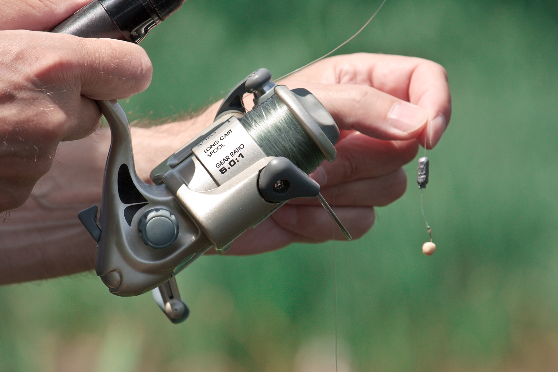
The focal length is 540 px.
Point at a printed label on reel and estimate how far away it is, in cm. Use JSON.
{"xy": [227, 151], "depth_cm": 25.8}
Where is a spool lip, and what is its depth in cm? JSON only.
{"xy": [306, 122], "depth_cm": 25.8}
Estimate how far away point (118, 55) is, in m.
0.24
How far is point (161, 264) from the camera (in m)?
0.26
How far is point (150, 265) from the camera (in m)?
0.26
